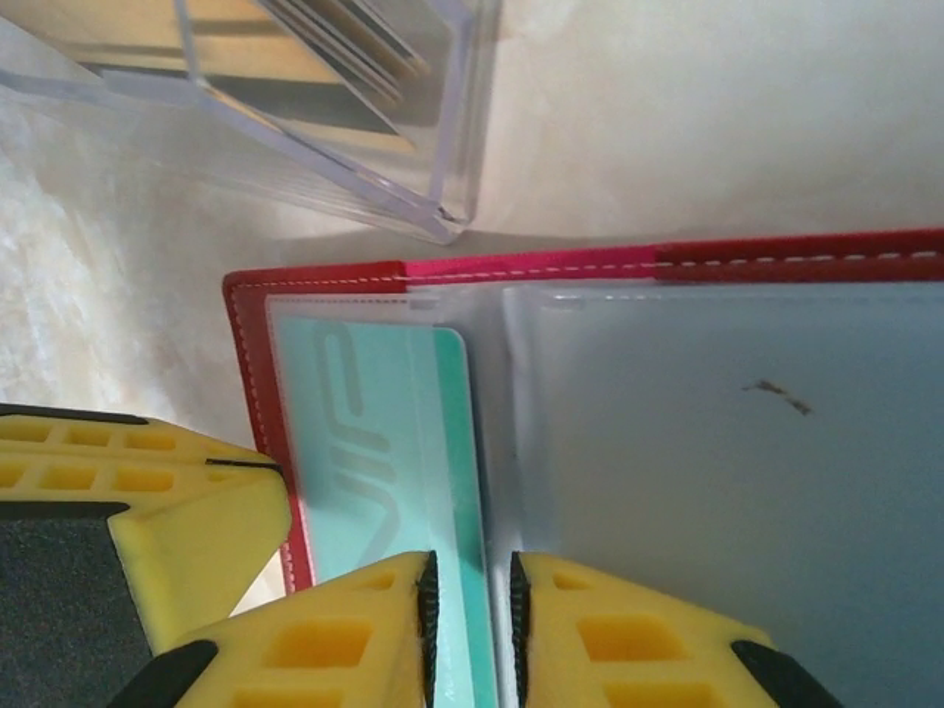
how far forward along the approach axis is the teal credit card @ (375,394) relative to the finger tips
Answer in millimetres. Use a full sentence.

The approach depth from the fingertips to the teal credit card @ (375,394) is about 28mm.

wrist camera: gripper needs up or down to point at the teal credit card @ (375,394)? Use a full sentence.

Pointing the TCP at the teal credit card @ (375,394) means moving it in the image up.

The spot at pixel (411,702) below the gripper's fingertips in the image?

Yes.

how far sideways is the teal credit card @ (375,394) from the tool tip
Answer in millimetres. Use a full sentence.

The lateral offset of the teal credit card @ (375,394) from the gripper fingertips is 19mm to the left.

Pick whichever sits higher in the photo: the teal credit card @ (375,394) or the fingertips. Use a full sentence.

The teal credit card @ (375,394) is higher in the photo.

